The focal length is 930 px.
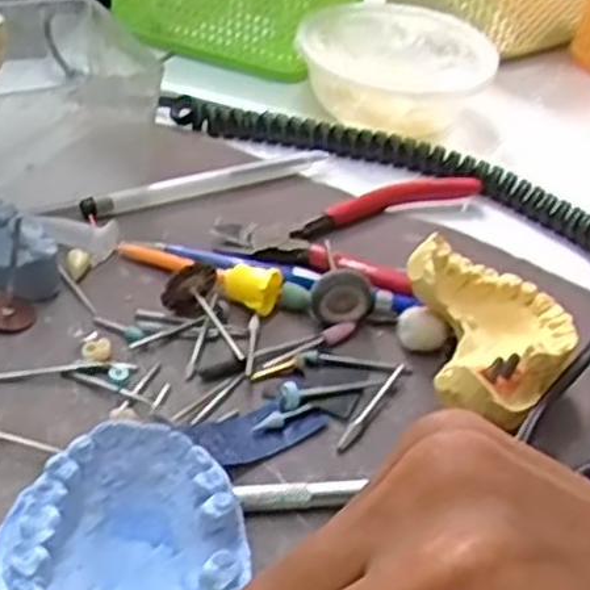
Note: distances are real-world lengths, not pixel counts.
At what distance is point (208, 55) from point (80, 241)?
0.200 meters

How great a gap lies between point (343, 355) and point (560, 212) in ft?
0.491

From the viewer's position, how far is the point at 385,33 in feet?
1.682

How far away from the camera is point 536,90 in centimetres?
62.7

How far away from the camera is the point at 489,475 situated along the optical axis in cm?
16.9

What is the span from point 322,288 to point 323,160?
11.9cm

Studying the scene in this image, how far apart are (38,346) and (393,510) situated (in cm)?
20.3

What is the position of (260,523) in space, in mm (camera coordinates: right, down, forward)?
(-11, 73, 293)

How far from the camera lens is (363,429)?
0.324 metres

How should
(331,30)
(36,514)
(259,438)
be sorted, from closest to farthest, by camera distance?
(36,514), (259,438), (331,30)

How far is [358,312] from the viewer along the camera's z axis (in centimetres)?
36.4

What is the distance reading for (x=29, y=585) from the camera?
0.789ft

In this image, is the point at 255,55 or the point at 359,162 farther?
the point at 255,55

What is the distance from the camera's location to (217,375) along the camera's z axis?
0.337 meters

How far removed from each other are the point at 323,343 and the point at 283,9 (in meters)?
0.232

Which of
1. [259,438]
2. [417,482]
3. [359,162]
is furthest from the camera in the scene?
[359,162]

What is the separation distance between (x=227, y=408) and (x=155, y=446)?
0.062 metres

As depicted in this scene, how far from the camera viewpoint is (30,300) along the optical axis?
0.351 meters

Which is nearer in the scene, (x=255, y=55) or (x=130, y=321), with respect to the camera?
(x=130, y=321)

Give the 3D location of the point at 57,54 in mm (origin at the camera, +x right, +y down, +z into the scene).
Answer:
(-131, -132, 506)

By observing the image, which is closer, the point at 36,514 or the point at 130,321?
the point at 36,514

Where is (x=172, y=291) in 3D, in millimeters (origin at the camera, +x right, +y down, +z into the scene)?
(-47, -1, 351)

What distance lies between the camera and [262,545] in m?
0.287
